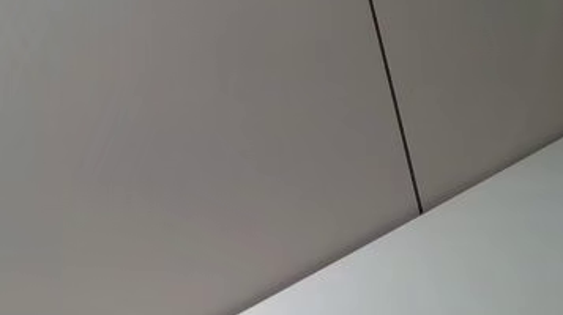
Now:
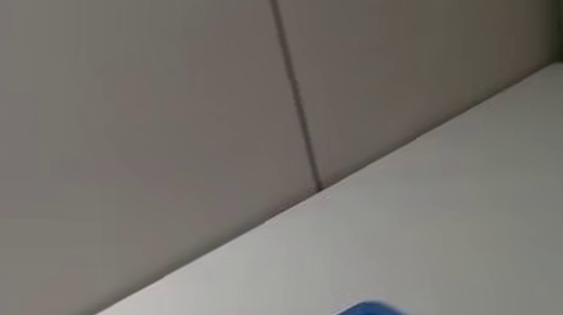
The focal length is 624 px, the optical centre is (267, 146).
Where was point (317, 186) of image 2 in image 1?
[419, 209]
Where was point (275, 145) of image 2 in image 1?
[378, 169]
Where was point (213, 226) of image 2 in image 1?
[318, 247]
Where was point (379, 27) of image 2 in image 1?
[482, 50]
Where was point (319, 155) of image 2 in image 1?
[421, 178]
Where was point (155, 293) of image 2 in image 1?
[264, 312]
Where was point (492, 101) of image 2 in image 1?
out of view
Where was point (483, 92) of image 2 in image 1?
out of view
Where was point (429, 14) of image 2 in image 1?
[534, 36]
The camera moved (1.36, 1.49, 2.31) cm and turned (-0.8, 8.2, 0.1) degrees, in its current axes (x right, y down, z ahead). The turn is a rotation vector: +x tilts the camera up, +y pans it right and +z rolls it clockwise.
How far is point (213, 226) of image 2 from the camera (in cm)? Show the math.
In image 1: (318, 247)
Lens distortion: small
With the camera's turn undone = (318, 247) rotated by (0.8, -8.2, -0.1) degrees = (229, 238)
Disparity in x = 229 - 213 = 16 px
Pixels from centre = 229 - 267 = -38 px
Depth = (focal length * move right - pixels from centre * move ahead) / disparity = (624 * 1.36 - (-38) * 2.31) / 16 = (848.64 - (-87.78)) / 16 = 936.42 / 16 = 58.5 cm
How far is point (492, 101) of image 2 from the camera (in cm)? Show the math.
In image 1: out of view, so can't triangulate
Depth: about 77.2 cm
